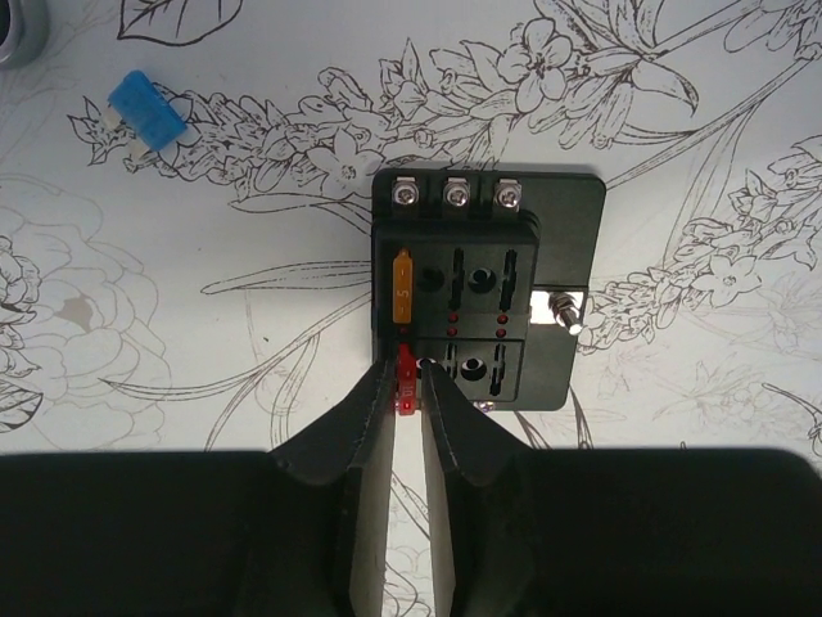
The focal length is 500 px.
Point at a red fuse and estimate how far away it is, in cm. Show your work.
Position in the image: (406, 363)
Endpoints: (406, 343), (406, 414)
Size in pixels = 414 - 343 = 71 px
True size ≈ 2.2 cm
Depth = focal length × true size / size in pixels = 500 × 2.2 / 71 = 15.5 cm
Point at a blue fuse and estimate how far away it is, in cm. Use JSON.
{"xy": [135, 99], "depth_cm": 14.0}
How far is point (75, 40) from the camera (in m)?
0.14
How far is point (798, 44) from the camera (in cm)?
13.9
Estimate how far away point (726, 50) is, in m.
0.14
